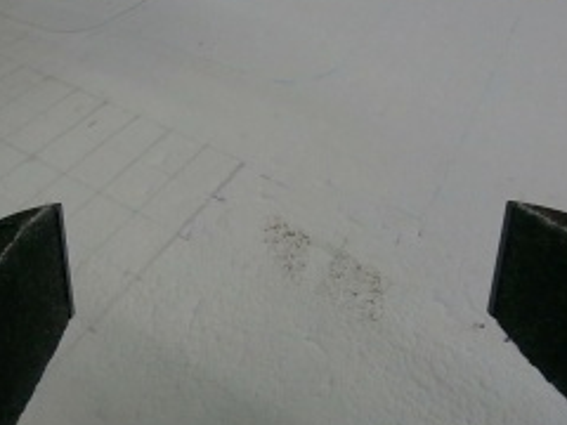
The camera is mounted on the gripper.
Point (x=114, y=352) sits 154 millimetres from the camera.
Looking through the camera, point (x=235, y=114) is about 241 millimetres away.
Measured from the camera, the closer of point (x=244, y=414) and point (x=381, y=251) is point (x=244, y=414).
